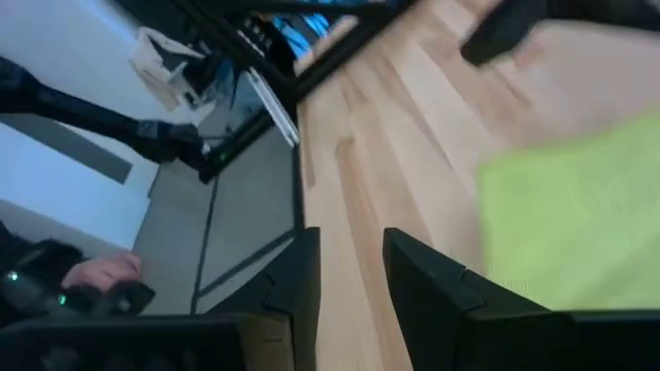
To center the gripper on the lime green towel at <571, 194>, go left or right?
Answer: right
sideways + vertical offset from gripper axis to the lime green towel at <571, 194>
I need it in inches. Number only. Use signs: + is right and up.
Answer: [6.3, -1.3]
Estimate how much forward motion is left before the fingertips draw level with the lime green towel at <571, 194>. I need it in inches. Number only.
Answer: 4.8
